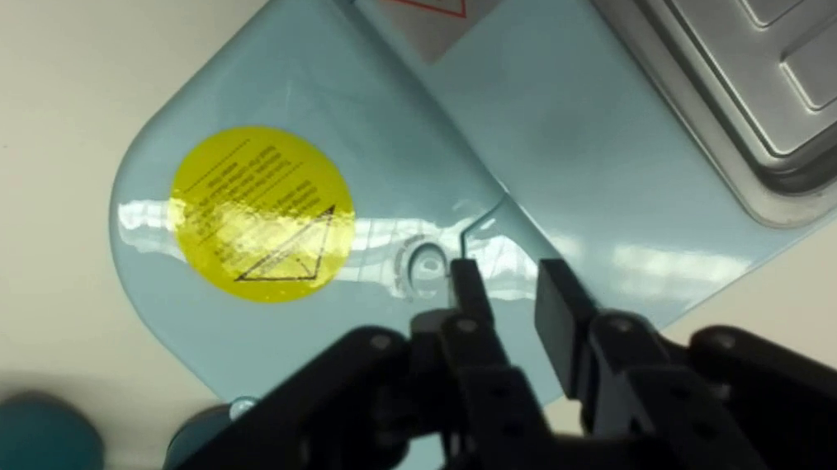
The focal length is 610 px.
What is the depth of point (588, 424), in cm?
13.3
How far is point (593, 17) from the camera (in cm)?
18.8
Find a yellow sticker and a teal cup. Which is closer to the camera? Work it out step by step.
Yellow sticker: at (262, 214), depth ≈ 21.0 cm
Teal cup: at (21, 434), depth ≈ 46.7 cm
Depths: 21.0 < 46.7
Closer: yellow sticker
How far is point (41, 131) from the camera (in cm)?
41.4
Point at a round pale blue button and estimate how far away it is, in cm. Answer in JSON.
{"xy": [427, 269], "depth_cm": 21.4}
